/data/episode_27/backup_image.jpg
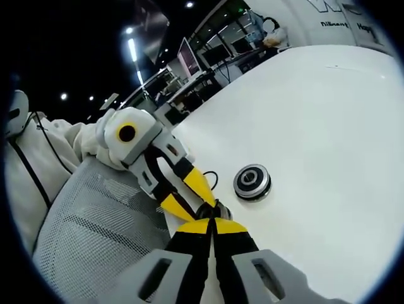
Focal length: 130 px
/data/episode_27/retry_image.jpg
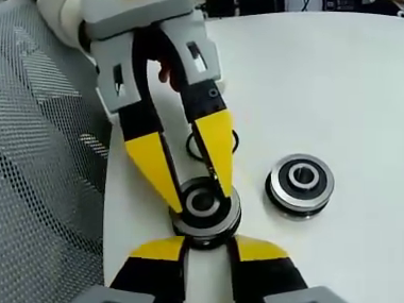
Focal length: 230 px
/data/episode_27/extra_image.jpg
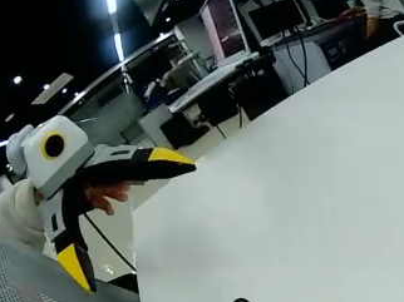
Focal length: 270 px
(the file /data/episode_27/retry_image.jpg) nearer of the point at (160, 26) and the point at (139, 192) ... The point at (160, 26)
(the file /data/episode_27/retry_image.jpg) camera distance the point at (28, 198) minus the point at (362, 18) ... -33.1 cm
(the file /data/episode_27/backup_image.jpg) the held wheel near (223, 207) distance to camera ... 13.7 cm
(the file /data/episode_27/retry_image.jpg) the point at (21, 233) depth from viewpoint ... 11.0 cm
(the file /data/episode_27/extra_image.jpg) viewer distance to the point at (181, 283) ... 24.5 cm
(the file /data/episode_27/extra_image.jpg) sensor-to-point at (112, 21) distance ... 379.3 cm
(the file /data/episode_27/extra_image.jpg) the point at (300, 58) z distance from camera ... 194.2 cm
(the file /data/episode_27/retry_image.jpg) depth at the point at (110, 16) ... 11.7 cm
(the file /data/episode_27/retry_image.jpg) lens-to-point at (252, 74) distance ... 26.3 cm
